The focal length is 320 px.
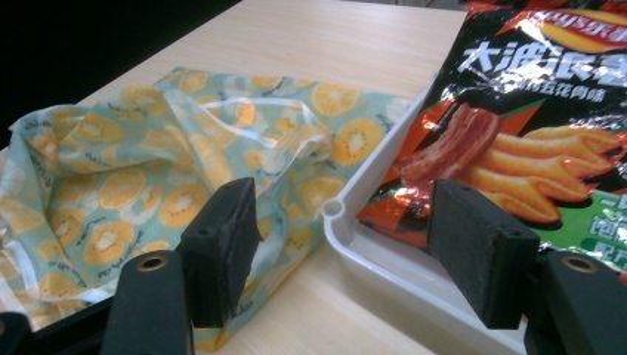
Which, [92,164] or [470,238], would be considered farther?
[92,164]

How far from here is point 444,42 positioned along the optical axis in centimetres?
38.3

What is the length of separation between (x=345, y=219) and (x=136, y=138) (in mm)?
209

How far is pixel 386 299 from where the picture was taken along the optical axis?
0.20m

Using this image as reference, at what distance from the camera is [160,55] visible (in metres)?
0.52

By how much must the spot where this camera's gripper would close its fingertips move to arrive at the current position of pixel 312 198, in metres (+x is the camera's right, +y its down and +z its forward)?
(-0.009, 0.011, 0.153)

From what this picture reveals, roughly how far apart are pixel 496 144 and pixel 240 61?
0.37 meters

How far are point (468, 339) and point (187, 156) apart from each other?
0.24m

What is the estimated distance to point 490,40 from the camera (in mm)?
202

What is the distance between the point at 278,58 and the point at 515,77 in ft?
1.04

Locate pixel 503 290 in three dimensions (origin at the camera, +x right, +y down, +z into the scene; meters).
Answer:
(0.042, 0.025, 0.070)

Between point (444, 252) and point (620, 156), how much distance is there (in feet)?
0.41

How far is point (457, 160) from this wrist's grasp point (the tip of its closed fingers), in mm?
107

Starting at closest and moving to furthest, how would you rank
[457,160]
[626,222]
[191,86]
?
[626,222], [457,160], [191,86]

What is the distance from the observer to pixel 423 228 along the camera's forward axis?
0.19 metres

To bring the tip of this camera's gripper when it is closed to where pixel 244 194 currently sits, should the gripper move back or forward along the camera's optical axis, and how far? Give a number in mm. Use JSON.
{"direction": "back", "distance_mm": 23}

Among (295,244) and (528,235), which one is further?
(295,244)

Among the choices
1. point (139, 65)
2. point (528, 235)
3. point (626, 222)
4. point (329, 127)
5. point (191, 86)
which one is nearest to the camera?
point (528, 235)

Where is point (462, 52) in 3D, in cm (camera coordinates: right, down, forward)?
(9.8, -8.2, 21.0)

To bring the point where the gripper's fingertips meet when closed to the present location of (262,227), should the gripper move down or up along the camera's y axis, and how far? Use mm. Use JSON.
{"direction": "down", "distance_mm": 23}

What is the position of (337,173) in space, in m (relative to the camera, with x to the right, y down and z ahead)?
(0.021, -0.003, 0.278)

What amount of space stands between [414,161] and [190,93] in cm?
30.1

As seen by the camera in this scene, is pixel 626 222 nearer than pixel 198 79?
Yes

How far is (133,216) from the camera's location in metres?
0.30

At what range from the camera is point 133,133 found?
0.29 meters

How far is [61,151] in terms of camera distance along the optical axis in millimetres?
310

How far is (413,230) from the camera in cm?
19.8
